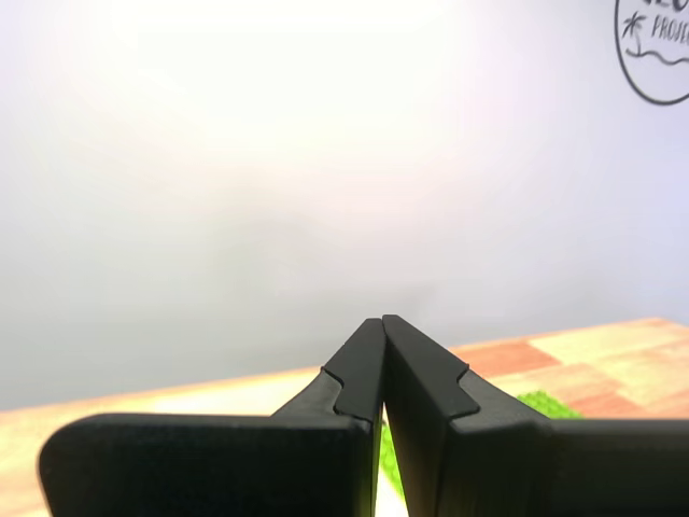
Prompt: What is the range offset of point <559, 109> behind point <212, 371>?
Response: 21.6 cm

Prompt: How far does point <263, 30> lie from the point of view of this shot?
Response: 90.2 cm

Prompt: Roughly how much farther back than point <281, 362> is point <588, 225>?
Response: 29.5 cm

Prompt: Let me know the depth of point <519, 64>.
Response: 115.8 cm

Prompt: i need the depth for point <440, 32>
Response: 105.2 cm

